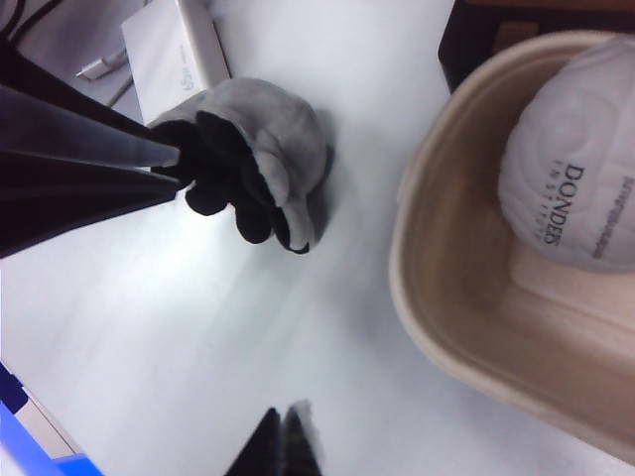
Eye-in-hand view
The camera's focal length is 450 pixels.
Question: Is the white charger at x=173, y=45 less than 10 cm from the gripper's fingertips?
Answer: No.

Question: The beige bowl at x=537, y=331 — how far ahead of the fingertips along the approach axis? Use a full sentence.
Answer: To be level with the beige bowl at x=537, y=331, the gripper must still advance 0.069 m.

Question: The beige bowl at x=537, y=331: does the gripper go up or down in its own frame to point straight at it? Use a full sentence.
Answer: For pointing at the beige bowl at x=537, y=331, the required vertical shift in the gripper frame is down.

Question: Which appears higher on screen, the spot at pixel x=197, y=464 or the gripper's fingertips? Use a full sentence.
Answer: The gripper's fingertips are higher in the photo.

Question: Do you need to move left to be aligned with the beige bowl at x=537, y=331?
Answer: No.

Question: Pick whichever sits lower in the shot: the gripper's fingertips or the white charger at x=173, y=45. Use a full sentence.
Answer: The gripper's fingertips are lower in the shot.

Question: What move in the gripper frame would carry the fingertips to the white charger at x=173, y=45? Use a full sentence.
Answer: In the end effector's own frame, reaching the white charger at x=173, y=45 takes a move of 0.073 m left, 0.044 m up and 0.188 m forward.

